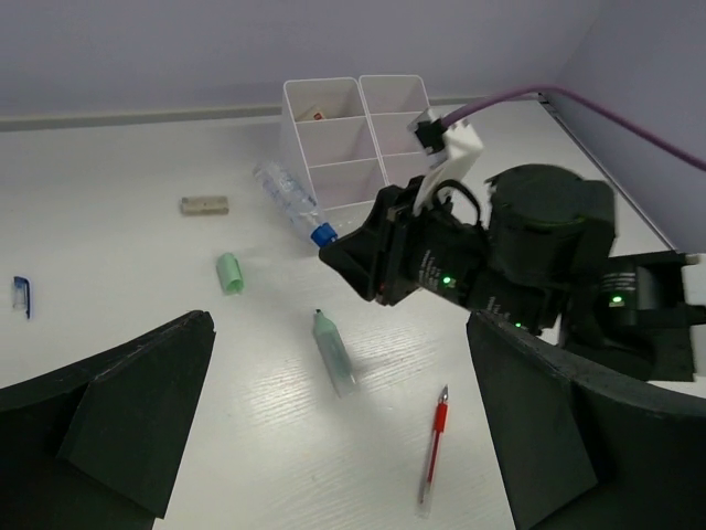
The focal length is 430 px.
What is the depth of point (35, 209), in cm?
48.0
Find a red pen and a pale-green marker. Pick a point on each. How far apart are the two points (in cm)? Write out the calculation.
Red pen: pixel (439, 419), depth ~ 44.8 cm
Pale-green marker: pixel (329, 342), depth ~ 46.4 cm
Offset across the image ~ 13.9 cm
Depth offset = 46.4 - 44.8 = 1.6 cm
Straight-line distance = sqrt(offset across the image**2 + depth offset**2) = sqrt(13.9**2 + 1.6**2) = 14.0 cm
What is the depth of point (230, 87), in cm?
64.5
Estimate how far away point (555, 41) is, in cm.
81.3
